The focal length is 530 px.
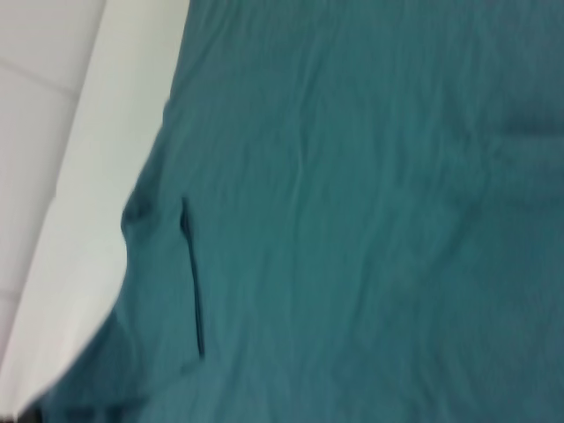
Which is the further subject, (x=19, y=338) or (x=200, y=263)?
(x=19, y=338)

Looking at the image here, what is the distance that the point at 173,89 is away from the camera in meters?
0.66

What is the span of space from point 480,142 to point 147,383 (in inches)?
13.73

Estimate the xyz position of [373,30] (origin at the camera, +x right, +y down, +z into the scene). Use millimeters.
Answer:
(66, -141, 411)

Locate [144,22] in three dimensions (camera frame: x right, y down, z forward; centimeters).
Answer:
(-22.0, -29.6, 83.1)

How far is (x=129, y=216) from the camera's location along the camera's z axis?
594 mm

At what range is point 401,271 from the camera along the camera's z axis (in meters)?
0.32

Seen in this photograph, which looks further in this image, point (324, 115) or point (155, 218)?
point (155, 218)

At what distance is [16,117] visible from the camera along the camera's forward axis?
3.029 ft

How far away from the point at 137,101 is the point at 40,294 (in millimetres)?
311

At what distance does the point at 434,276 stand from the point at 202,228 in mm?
262

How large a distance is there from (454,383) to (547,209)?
3.87 inches

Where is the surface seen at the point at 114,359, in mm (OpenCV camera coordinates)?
(-169, 143, 526)

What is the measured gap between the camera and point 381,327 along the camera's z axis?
0.31 m

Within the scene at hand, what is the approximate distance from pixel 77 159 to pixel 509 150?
731 millimetres

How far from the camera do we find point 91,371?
541 millimetres

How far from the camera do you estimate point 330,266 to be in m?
0.36

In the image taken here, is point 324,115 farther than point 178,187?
No

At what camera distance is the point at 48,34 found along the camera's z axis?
3.208ft

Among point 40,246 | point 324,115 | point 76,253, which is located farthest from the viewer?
point 40,246

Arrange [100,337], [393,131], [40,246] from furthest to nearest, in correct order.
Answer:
[40,246] → [100,337] → [393,131]

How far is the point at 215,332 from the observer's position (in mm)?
434

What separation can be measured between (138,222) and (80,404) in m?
0.19
